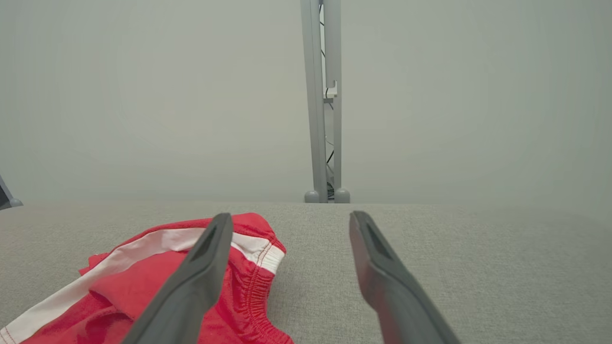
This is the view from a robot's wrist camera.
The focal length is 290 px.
Q1. How far from the camera would you say pixel (252,47) is?
A1. About 63.6 centimeters

Q2. How far from the camera would you say pixel (403,4) is?
A2. About 58.9 centimeters

Q3. How far from the camera would you say pixel (139,205) is?
A3. About 48.3 centimeters

Q4. How far from the camera would you say pixel (441,72) is?
A4. About 62.6 centimeters

Q5. How far from the camera would you say pixel (412,111) is?
A5. About 66.2 centimeters

